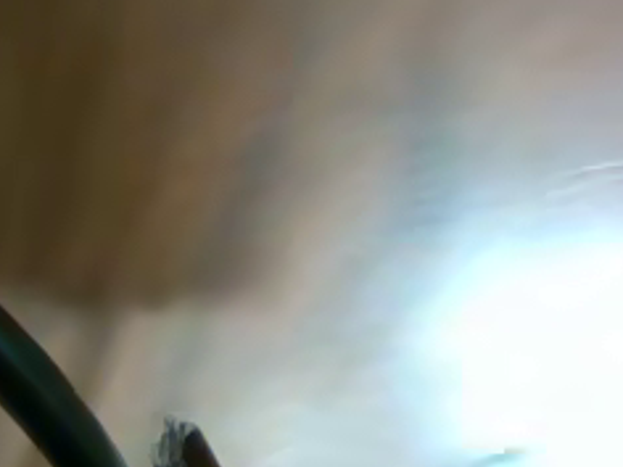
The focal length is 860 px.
- What's the depth to pixel (481,88)? Spell it out.
- one hundred seventeen millimetres
- Let me know whether pixel (405,349) is farther from the camera than 99 millimetres. True or false?
- true
- If you measured straight from pixel (481,88) to pixel (157,381) with a ruler, what would you get? Spell it out.
- sixty millimetres
- Quick one: depth of pixel (67,315)? Spell it out.
- one hundred twenty millimetres
- What is the Euclidean distance between pixel (492,46) and pixel (434,69)? Spell it out.
- eight millimetres
- Quick one: depth of pixel (434,69)? Spell it out.
- one hundred sixteen millimetres
